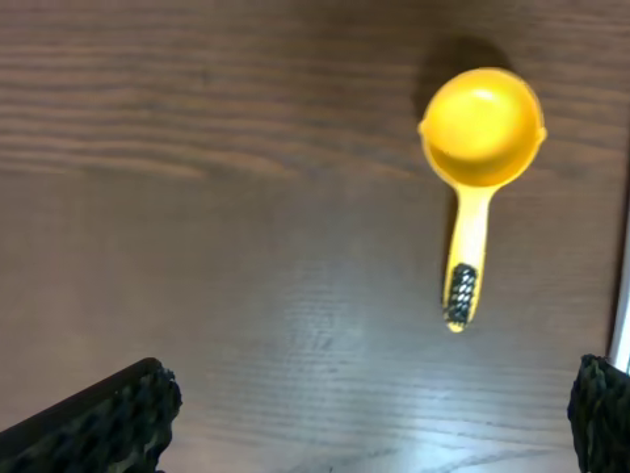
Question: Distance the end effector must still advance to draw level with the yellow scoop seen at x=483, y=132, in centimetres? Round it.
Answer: 19

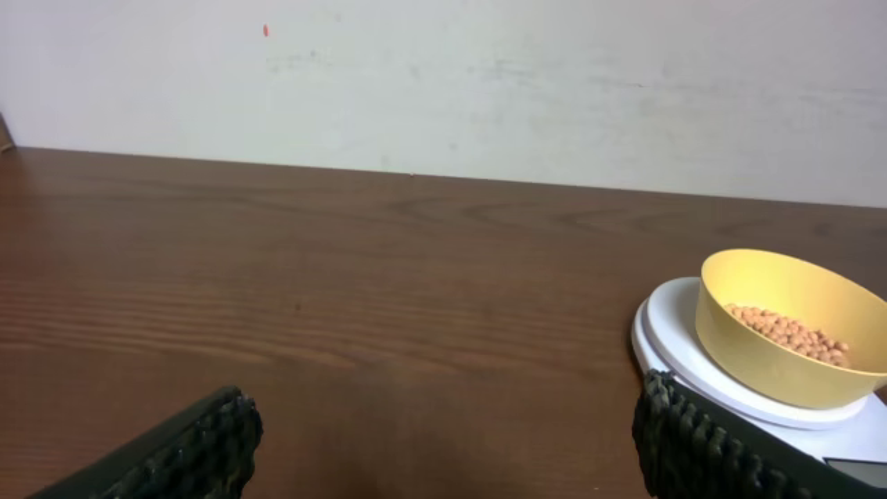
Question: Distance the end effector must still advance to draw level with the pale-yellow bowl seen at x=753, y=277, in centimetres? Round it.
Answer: 22

